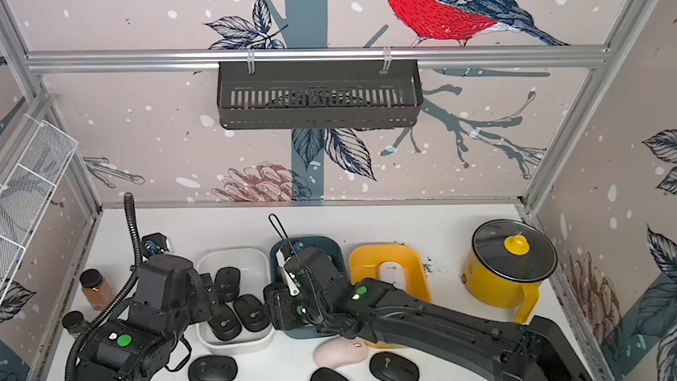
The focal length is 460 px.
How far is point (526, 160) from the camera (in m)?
1.185
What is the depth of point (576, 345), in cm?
97.2
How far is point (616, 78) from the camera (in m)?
0.956
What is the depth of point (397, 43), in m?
0.956
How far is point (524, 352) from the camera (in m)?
0.521
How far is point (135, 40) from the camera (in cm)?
94.0
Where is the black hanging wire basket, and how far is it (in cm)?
(251, 95), 95.7 cm
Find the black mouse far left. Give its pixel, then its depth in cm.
(203, 369), 90.8 cm
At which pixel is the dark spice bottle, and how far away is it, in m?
(72, 321), 0.892 m
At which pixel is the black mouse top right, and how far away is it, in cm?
(394, 369), 90.7 cm
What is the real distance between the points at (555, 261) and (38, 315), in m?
1.131
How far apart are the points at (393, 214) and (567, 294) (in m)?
0.459
